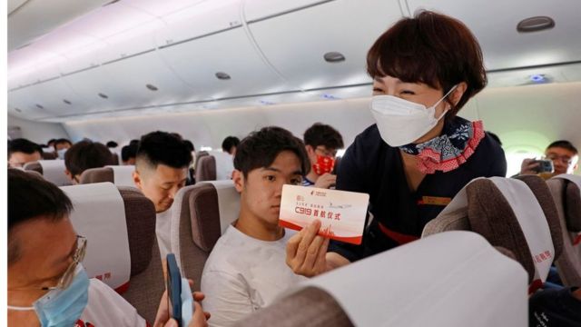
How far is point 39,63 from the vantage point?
29.1ft

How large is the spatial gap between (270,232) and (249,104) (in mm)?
5833

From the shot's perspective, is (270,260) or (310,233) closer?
(310,233)

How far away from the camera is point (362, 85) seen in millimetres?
5191

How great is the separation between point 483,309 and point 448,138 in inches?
37.2

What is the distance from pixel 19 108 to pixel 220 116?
8.07 metres

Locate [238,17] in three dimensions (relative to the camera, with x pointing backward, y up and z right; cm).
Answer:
(-444, 170, -61)

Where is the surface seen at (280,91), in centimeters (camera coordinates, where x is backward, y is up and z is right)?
(-611, 116, -17)

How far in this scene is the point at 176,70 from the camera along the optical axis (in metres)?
6.37

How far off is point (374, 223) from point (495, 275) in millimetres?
1126

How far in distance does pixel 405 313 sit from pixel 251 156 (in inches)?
63.6

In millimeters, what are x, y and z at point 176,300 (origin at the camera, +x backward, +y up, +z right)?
(-815, -293, -244)

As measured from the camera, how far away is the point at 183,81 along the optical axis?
22.2 feet

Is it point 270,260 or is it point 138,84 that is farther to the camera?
point 138,84

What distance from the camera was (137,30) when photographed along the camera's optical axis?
6.26 meters

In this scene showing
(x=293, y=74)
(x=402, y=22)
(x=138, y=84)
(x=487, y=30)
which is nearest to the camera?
(x=402, y=22)

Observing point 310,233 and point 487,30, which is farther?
point 487,30

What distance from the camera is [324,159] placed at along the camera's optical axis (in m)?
3.87

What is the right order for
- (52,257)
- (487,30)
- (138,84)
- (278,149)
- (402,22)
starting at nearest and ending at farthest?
(52,257) < (402,22) < (278,149) < (487,30) < (138,84)

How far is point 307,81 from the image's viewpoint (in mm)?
5375

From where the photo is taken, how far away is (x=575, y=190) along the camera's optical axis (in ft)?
7.15

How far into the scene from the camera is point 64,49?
7.91 m

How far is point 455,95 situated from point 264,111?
24.4ft
